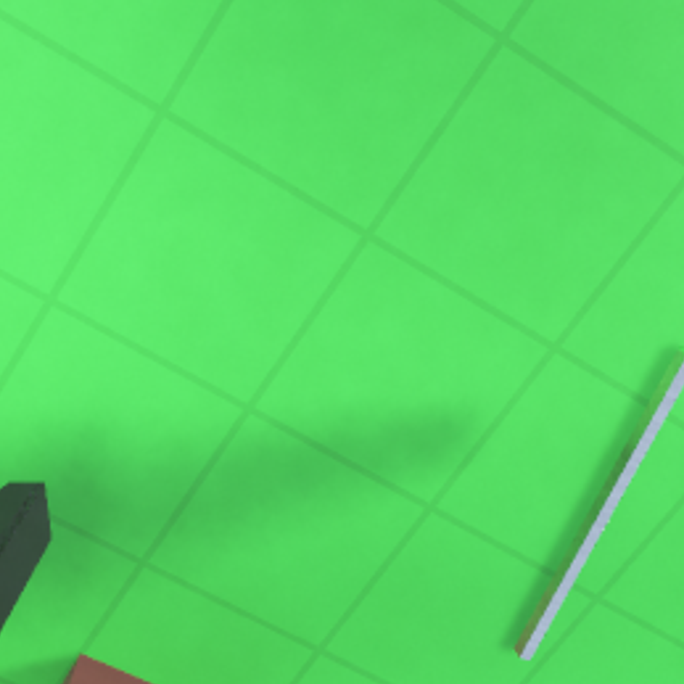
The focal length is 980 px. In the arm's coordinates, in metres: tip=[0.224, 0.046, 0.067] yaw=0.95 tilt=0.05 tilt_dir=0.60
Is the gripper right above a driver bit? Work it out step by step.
Driver bit: pixel (608, 500)
Where the gripper would land: (393, 385)
Error right in the picture ≈ 0.030 m
Error up in the picture ≈ -0.016 m
Picture right, in the arm's axes = (cos(yaw), sin(yaw)) = (cos(0.95), sin(0.95)) = (0.582, 0.813)
Picture up, in the arm's axes = (-sin(yaw), cos(yaw)) = (-0.813, 0.582)
Move = error right · picture right + error up · picture up = 0.030 · (0.582, 0.813) + (-0.016) · (-0.813, 0.582) = (0.030, 0.015) m
Goal = tip + move = (0.224, 0.046) + (0.030, 0.015) = (0.254, 0.061) m
Distance to move = √(0.030² + 0.015²) = 0.034 m
Lined up (within 0.02 m)? 0.034 ≥ 0.02, so no
